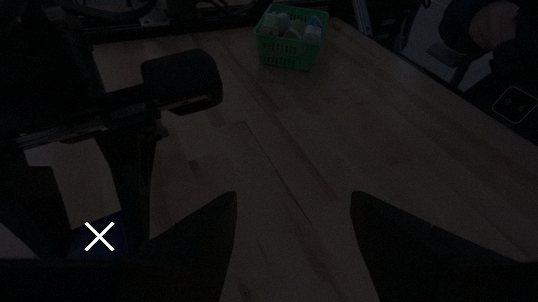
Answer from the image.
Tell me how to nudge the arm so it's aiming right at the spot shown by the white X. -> left: 107 mm, then down: 41 mm
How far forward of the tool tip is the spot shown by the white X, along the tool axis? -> approximately 30 mm
